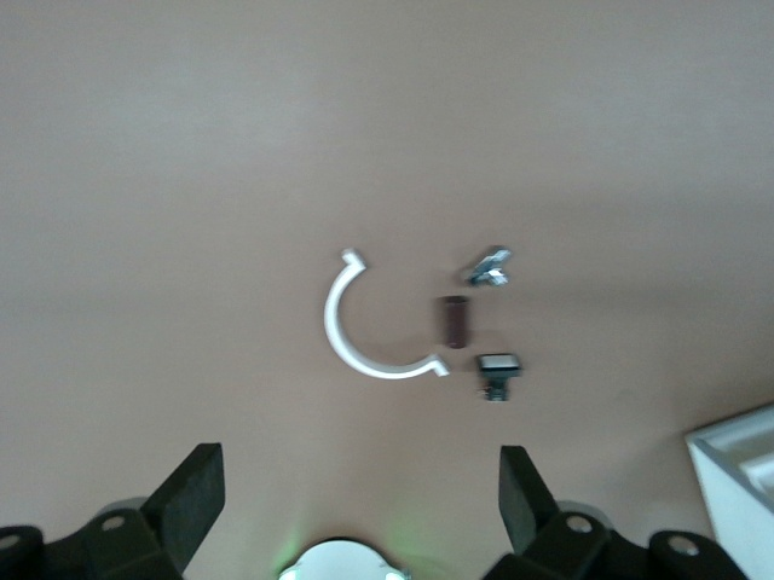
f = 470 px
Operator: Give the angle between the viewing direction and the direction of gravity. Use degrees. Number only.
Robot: 17
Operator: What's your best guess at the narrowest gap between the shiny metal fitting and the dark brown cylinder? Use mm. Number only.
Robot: 16
